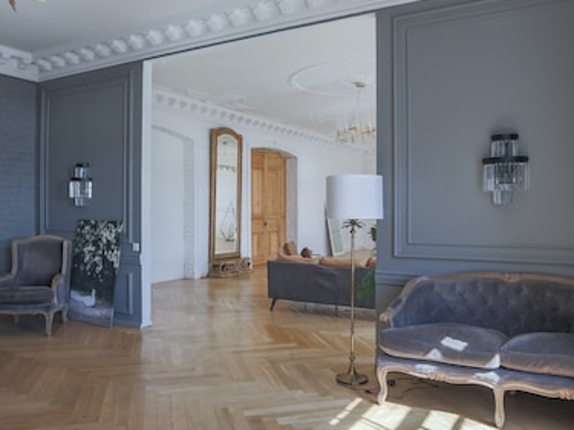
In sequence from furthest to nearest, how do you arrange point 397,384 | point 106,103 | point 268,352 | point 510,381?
1. point 106,103
2. point 268,352
3. point 397,384
4. point 510,381

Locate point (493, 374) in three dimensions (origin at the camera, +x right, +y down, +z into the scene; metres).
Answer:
(1.20, 0.92, 2.99)

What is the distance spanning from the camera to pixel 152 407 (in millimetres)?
3356

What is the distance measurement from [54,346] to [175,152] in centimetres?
447

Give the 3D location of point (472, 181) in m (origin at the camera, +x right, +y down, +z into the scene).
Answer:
(1.34, -0.24, 3.67)

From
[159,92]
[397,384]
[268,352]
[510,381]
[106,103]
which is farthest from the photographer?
[159,92]

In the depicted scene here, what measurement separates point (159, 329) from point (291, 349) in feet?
5.12

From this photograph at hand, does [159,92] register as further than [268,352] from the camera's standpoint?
Yes

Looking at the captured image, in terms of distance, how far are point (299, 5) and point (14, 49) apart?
3546 mm

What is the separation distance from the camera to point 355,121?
1024 cm

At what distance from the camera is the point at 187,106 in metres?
8.31

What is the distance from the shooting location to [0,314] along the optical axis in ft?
18.4

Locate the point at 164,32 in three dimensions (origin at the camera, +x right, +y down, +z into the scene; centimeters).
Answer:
(-120, -180, 507)

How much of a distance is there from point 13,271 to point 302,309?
3260mm

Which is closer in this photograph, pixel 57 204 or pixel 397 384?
pixel 397 384

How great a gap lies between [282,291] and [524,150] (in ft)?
11.8

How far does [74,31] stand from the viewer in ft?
17.3

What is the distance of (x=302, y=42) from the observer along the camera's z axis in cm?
543

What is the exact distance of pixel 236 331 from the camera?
5.31 meters

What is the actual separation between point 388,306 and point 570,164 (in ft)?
5.32

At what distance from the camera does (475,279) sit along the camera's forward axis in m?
3.53

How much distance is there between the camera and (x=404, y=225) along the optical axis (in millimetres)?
3888
